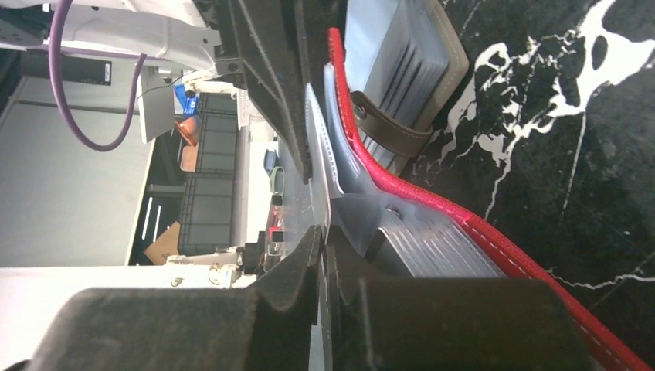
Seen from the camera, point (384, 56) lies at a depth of 0.218 m.
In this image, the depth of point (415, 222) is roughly 0.106 m.
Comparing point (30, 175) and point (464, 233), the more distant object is point (30, 175).
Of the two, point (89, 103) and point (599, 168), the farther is point (89, 103).
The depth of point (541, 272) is 0.096 m.
